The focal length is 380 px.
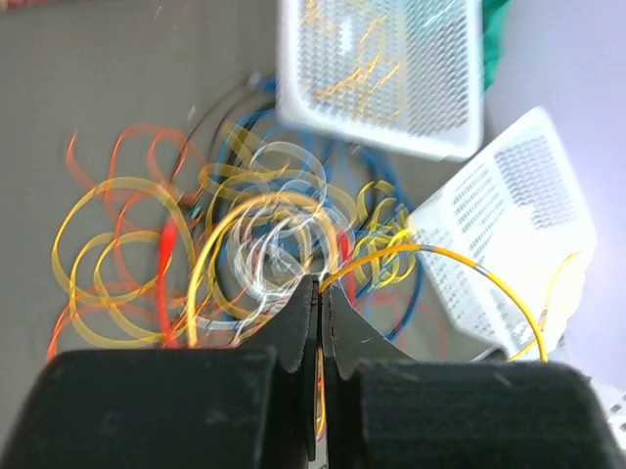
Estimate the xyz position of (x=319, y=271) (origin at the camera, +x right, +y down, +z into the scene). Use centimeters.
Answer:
(0.2, 4.1, 44.1)

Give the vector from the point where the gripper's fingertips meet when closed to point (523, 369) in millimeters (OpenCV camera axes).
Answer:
(17, -7, -116)

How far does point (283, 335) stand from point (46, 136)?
32.9 cm

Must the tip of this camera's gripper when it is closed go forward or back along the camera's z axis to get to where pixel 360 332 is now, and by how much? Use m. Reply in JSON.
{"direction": "back", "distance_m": 0.061}

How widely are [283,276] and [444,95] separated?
1.044ft

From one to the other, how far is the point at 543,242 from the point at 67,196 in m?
0.731

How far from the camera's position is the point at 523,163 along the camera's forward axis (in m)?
0.670

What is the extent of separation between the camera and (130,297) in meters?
0.330

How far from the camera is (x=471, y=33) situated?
478 mm

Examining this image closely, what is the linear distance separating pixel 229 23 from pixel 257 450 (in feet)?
1.582

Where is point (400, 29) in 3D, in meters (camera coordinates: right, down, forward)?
(0.119, -0.297, 0.547)

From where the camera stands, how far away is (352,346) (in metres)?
0.080

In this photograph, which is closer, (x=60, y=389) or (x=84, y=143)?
(x=60, y=389)

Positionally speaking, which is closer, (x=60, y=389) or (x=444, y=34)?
(x=60, y=389)

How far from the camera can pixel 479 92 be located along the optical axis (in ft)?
1.553

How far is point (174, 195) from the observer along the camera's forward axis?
0.363 m

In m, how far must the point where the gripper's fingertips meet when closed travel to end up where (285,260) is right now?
0.271

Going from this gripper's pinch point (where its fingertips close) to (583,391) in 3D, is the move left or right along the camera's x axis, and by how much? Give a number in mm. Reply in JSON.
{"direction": "right", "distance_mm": 21}

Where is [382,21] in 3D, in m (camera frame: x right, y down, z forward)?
(0.091, -0.300, 0.533)

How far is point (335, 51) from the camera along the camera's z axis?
486mm

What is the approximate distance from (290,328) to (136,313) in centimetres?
28.7

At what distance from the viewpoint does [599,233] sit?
0.672m

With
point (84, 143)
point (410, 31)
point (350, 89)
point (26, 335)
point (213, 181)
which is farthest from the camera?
point (410, 31)

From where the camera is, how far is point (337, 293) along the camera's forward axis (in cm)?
12.2

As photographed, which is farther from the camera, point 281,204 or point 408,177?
point 408,177

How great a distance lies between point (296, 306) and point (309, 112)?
0.879 ft

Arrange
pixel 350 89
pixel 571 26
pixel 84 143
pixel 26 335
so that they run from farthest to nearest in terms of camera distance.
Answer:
pixel 571 26 > pixel 350 89 > pixel 84 143 > pixel 26 335
